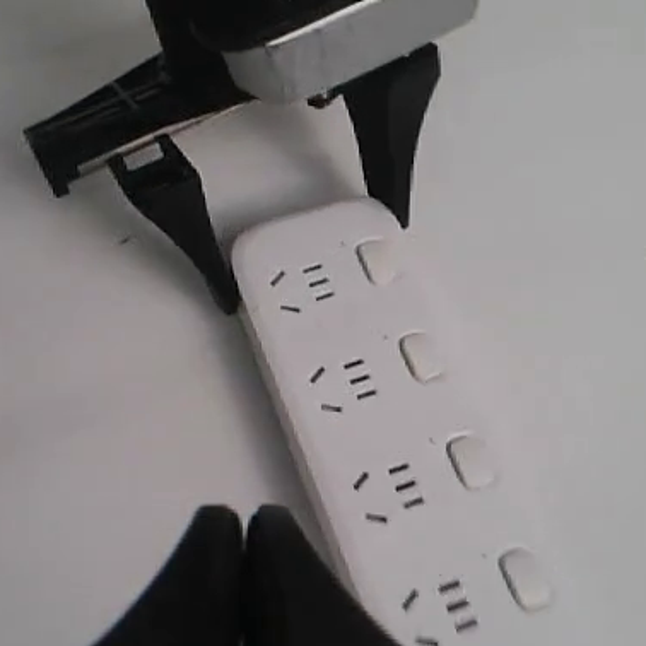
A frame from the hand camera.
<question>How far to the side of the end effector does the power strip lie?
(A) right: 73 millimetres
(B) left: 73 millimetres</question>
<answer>A</answer>
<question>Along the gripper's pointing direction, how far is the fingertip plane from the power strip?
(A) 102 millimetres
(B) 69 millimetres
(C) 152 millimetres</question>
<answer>C</answer>
